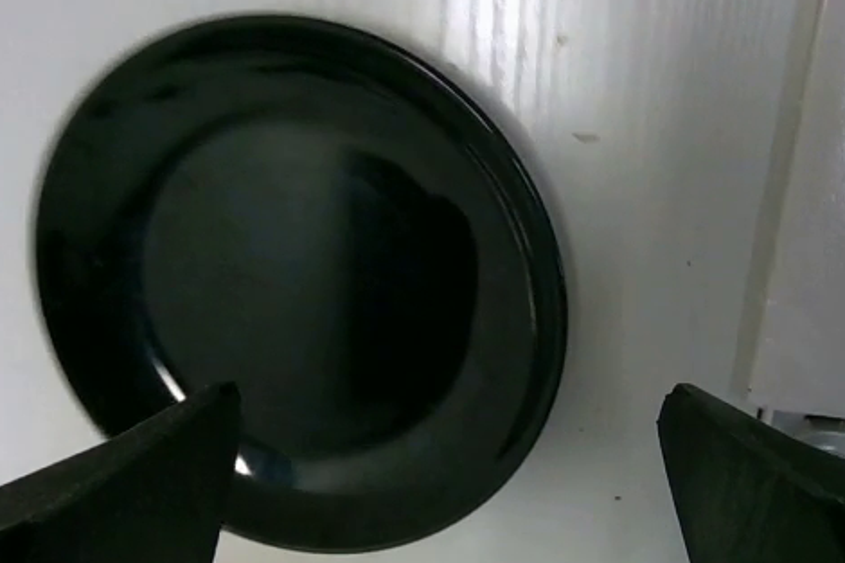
Right now, the black plate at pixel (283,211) is 0.075 meters from the gripper tips.
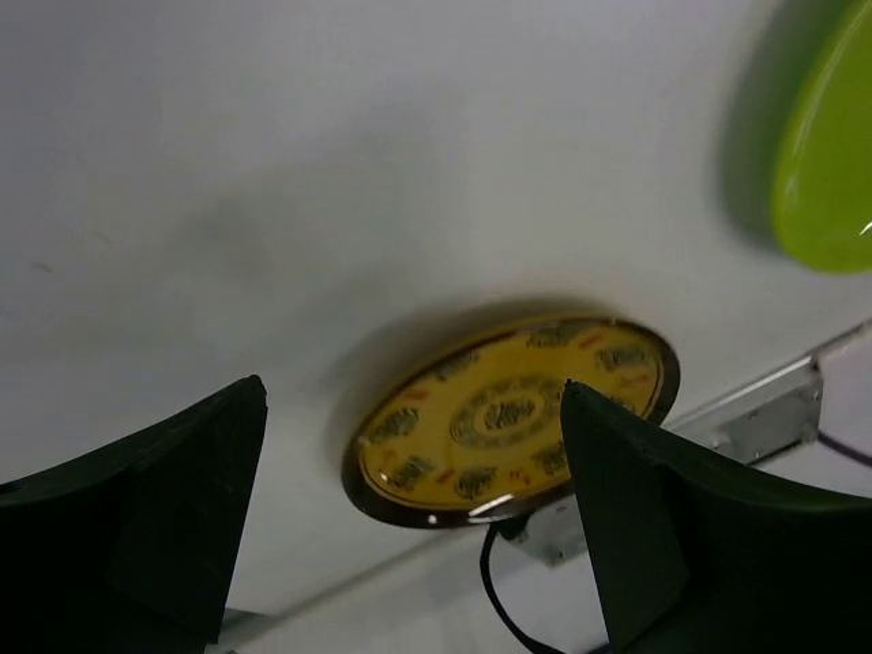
Right now, the lime green plate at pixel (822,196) is 0.156 meters from the gripper tips.
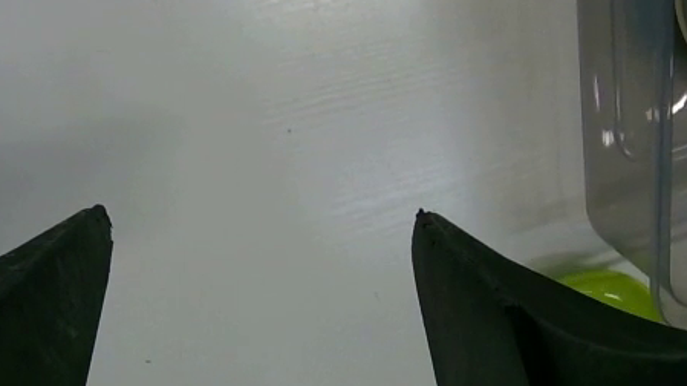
Right now, the translucent plastic bin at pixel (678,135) is 0.355 meters from the gripper tips.
